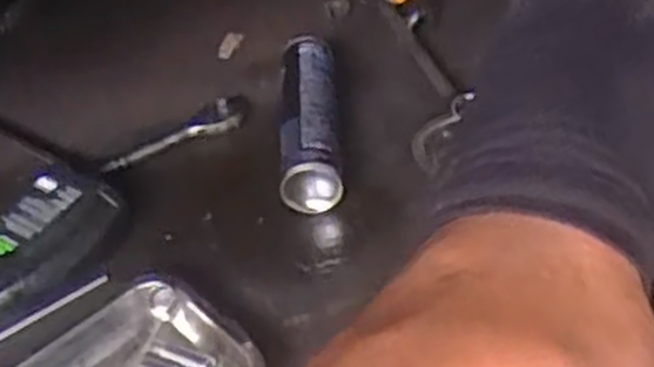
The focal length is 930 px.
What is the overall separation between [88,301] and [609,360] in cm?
80.1

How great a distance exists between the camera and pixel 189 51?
1.31m

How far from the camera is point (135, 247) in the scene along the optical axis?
0.96m

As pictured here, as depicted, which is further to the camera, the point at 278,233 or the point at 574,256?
the point at 278,233

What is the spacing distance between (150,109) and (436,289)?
1.00 m

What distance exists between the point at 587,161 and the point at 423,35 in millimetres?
974

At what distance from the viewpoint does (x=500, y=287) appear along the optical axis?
8.19 inches

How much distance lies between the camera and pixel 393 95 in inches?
43.27

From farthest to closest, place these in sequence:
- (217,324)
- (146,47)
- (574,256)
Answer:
1. (146,47)
2. (217,324)
3. (574,256)

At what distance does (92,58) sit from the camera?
1294mm

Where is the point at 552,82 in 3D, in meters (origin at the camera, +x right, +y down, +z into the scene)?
(0.063, -0.028, 0.260)

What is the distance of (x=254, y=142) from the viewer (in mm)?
1054

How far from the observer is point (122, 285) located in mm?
912

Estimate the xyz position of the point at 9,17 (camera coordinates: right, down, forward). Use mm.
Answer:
(-435, -229, 1262)

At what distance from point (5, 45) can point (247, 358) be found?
0.65 m

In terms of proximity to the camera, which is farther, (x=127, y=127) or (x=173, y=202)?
(x=127, y=127)

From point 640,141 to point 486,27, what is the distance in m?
0.95

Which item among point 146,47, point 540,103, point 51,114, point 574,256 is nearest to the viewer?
point 574,256

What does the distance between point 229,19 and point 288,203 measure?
17.05 inches

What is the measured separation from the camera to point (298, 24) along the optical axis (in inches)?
54.50

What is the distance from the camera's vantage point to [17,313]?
912 millimetres

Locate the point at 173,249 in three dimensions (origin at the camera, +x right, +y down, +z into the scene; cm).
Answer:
(-15.9, 6.7, 96.7)

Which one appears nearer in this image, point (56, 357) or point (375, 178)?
point (56, 357)
